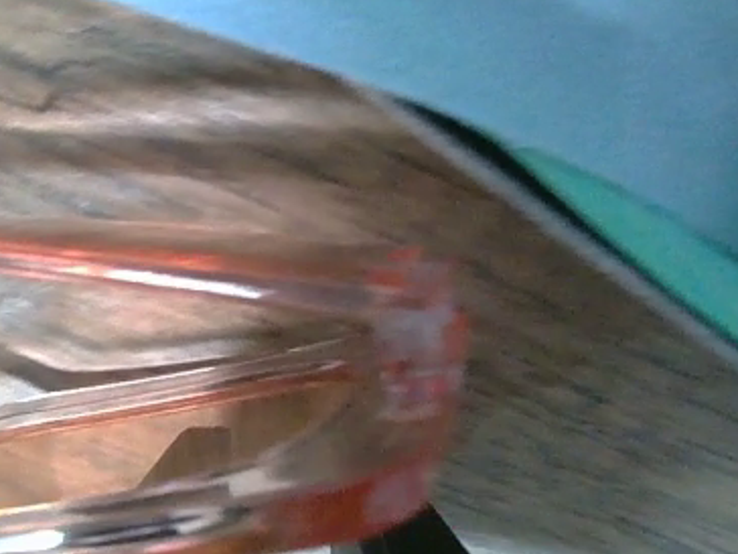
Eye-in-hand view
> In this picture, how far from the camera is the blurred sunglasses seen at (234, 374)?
3.7 inches
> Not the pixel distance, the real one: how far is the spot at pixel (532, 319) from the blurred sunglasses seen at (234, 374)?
1.4 inches
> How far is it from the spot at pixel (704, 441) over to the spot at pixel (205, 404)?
2.2 inches
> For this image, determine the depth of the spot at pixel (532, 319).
3.5 inches
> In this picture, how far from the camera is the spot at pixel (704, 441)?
3.6 inches
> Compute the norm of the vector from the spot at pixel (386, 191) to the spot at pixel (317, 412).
1.1 inches
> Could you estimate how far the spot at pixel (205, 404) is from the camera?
3.8 inches
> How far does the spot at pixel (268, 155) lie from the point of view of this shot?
3.4 inches
